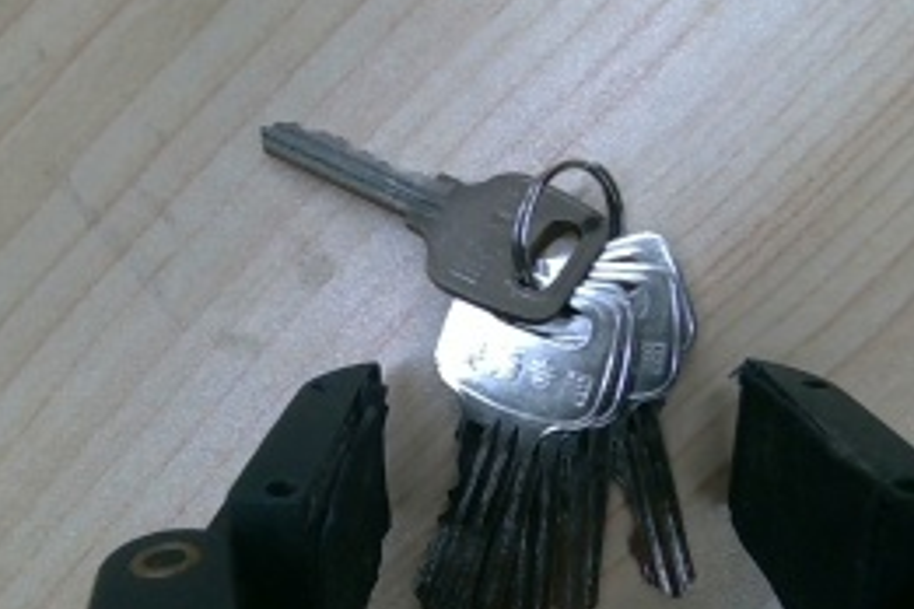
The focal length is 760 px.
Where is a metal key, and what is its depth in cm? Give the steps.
Position in the image: (460, 211)
Edges: (265, 133), (584, 278)
Size in pixels = sqrt((584 - 265)**2 + (278 - 133)**2) = 350 px
Real size ~ 5.1 cm
Distance from the camera = focal length * real size / size in pixels = 760 * 5.1 / 350 = 11.1 cm
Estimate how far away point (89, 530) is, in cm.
11.6
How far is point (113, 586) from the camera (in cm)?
6.3
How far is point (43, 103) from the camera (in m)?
0.11
